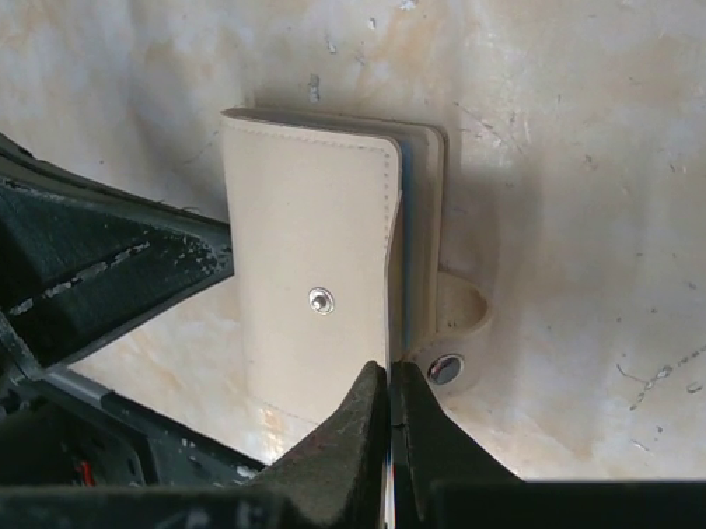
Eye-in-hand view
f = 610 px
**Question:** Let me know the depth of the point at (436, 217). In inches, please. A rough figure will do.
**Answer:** 7 inches

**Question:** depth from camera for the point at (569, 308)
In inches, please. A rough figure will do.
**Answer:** 6 inches

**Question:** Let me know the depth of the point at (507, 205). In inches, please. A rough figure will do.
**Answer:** 6 inches

